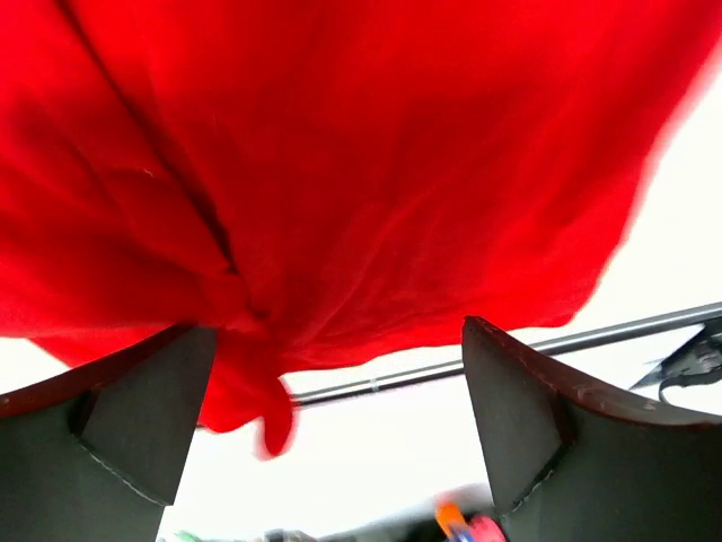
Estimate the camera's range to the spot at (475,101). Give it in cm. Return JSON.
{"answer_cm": 10.9}
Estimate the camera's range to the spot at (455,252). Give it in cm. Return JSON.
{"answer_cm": 15.0}
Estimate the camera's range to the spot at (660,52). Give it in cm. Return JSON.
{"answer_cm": 10.7}
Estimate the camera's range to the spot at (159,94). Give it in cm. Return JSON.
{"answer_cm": 9.6}
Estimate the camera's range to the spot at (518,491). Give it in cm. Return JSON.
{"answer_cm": 9.8}
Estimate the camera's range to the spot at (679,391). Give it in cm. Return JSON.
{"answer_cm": 33.6}
